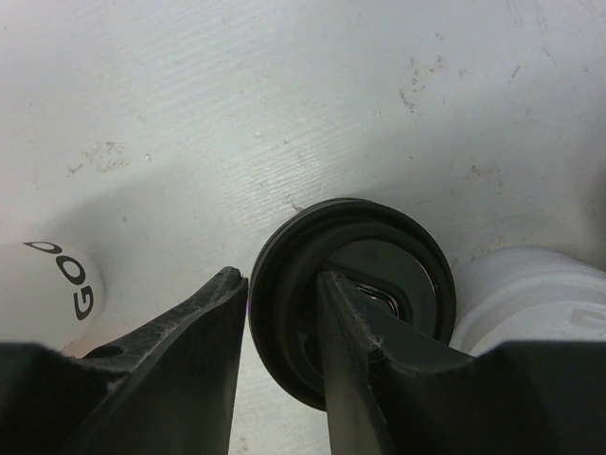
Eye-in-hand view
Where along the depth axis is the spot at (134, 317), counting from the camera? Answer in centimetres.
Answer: 24.6
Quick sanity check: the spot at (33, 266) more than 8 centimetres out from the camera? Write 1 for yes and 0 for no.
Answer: 1
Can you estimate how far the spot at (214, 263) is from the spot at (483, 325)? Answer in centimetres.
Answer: 14.2
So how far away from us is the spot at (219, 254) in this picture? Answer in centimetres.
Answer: 23.5
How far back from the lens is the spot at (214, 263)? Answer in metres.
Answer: 0.236
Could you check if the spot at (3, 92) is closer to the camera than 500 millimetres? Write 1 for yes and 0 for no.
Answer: 1
